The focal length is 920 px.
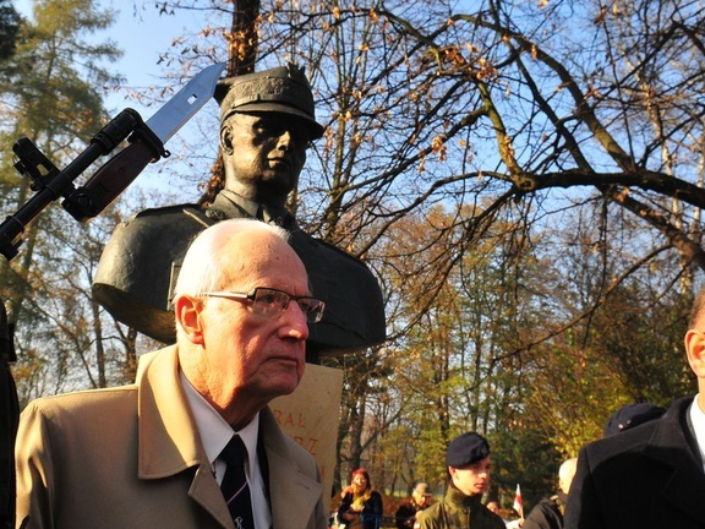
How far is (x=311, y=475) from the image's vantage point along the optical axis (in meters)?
2.36

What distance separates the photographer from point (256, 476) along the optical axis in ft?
7.38

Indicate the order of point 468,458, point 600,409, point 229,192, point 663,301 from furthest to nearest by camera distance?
point 600,409 → point 663,301 → point 468,458 → point 229,192

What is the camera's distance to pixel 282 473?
2261 millimetres

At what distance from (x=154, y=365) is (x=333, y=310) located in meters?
1.78

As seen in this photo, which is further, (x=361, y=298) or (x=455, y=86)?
(x=455, y=86)

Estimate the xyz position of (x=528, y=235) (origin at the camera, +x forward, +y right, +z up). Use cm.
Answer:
(939, 179, 29)

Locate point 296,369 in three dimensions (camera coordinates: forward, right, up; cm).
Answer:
(222, -13, -25)

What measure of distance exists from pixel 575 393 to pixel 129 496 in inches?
633

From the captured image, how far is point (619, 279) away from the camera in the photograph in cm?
976

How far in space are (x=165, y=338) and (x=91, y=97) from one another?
19.9 m

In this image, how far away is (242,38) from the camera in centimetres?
855

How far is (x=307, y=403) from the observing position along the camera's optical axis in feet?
12.5

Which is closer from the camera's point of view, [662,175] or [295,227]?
[295,227]

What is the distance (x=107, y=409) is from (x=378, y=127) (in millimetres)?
6966

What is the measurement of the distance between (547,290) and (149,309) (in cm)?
1906

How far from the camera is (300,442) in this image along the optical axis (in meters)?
3.81

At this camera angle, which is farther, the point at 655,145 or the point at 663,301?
the point at 663,301

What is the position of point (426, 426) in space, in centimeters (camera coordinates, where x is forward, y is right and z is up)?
(3331, 268, -588)

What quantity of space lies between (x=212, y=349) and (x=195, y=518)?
0.41 meters

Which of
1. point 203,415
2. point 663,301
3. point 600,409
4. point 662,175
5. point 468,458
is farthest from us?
point 600,409

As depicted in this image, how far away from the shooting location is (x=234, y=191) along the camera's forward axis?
164 inches

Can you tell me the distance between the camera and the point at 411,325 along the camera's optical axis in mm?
8897
